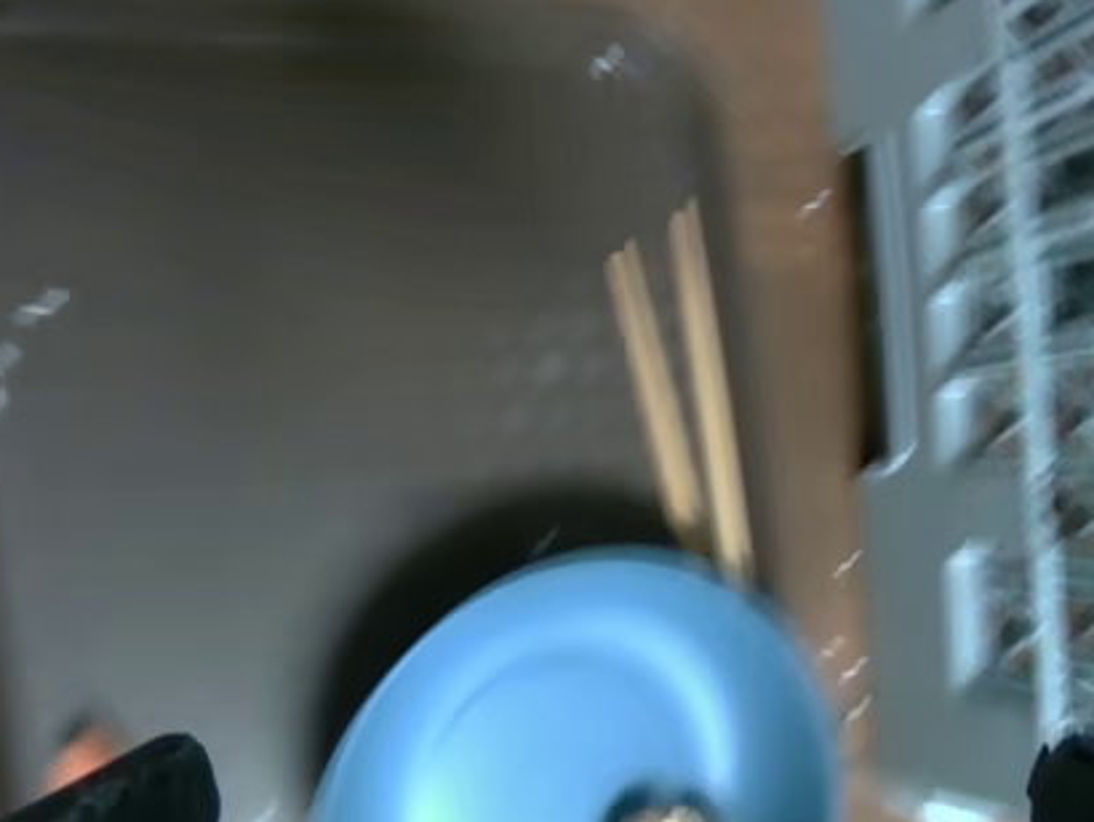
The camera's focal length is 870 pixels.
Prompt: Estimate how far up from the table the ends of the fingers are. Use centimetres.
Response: ~24.6 centimetres

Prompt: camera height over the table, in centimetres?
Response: ~33.4 centimetres

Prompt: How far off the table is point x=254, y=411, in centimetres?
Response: ~0.0 centimetres

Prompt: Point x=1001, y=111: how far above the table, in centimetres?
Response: ~9.6 centimetres

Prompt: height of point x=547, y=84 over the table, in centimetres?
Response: ~0.0 centimetres

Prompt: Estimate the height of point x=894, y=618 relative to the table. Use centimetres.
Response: ~2.0 centimetres

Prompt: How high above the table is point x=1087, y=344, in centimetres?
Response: ~8.5 centimetres

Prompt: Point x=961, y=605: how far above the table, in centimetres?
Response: ~6.1 centimetres

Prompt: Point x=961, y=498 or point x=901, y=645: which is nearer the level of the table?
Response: point x=901, y=645

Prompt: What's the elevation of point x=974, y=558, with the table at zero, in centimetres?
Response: ~6.8 centimetres

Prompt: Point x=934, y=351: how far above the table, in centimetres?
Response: ~5.6 centimetres

